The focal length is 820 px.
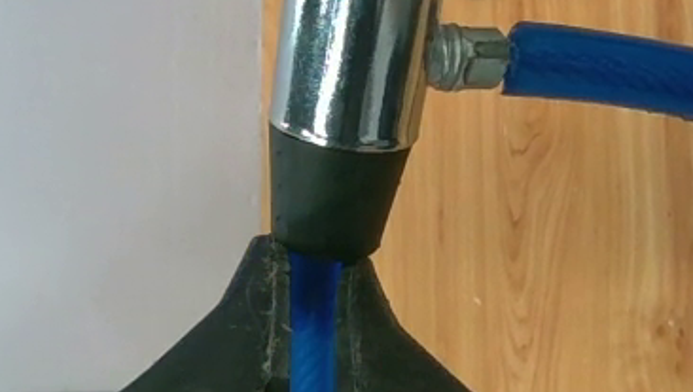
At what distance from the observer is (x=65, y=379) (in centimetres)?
65.9

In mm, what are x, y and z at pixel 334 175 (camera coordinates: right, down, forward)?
(-2, -3, 127)

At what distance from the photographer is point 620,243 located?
0.414 m

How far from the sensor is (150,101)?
70.9 cm

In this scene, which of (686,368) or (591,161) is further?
(591,161)

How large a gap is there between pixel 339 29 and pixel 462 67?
2.3 cm

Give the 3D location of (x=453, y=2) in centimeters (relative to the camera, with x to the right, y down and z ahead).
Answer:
(6.9, -12.6, 53.0)

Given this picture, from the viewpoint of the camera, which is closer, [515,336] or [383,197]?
[383,197]

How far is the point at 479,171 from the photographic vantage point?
0.505 metres

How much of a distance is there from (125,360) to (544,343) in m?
0.378

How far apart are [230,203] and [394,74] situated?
25.04 inches

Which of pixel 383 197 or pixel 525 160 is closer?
pixel 383 197

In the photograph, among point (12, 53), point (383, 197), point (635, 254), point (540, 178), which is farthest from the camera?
point (12, 53)

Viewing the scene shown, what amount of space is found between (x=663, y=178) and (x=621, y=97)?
27.6cm

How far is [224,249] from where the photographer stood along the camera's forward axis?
29.18 inches

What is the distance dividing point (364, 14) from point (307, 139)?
0.021 m

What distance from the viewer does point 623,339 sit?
0.412 meters

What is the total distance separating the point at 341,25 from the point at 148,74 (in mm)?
621

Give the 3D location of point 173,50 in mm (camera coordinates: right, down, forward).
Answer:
(-155, -131, 723)

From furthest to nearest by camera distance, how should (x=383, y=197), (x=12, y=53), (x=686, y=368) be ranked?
(x=12, y=53) → (x=686, y=368) → (x=383, y=197)

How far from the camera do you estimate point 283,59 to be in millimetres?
126

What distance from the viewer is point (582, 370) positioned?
1.422ft

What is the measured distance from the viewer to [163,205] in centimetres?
71.1
